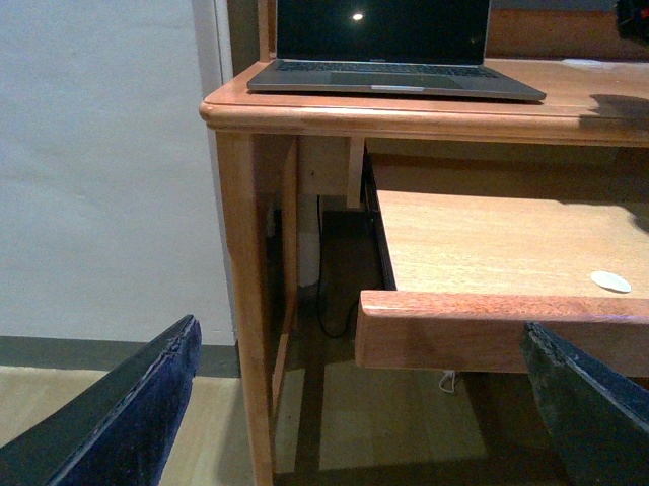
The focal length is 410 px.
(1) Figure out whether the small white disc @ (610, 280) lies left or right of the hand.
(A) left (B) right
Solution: (B)
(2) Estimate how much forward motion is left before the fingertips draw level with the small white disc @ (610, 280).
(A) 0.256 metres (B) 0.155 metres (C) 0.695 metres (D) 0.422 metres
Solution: (B)
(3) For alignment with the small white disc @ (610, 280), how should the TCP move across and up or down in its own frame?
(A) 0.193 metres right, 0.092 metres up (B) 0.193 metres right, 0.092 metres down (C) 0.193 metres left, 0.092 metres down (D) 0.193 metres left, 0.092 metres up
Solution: (B)
